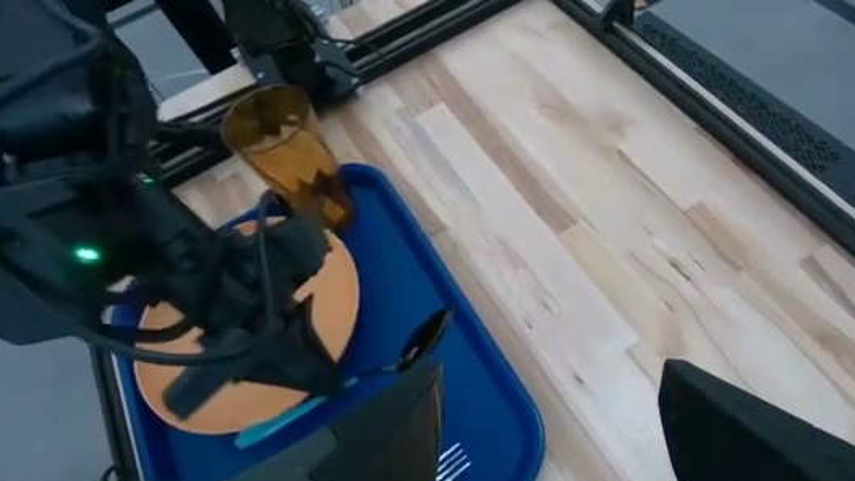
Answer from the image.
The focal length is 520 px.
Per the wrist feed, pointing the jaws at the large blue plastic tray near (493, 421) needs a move down.
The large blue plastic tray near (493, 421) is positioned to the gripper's left.
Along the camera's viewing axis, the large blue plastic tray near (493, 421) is 0.504 metres out.
